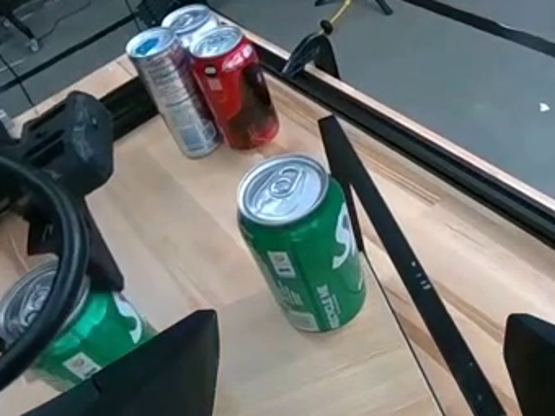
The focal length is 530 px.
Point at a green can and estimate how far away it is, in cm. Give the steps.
Location: (294, 222)
Opposite edges: (253, 256), (351, 231)
Size in the image = √((351 − 253)² + (256 − 231)²) = 101 px
Actual size ≈ 6.1 cm
Depth = focal length × actual size ÷ size in the image = 530 × 6.1 ÷ 101 = 32.0 cm
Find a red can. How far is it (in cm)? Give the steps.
Location: (226, 69)
Opposite edges: (209, 31), (262, 142)
Size in the image = √((262 − 209)² + (142 − 31)²) = 123 px
Actual size ≈ 12.4 cm
Depth = focal length × actual size ÷ size in the image = 530 × 12.4 ÷ 123 = 53.4 cm
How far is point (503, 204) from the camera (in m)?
0.466
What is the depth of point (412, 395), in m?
0.342
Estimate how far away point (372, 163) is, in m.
0.546
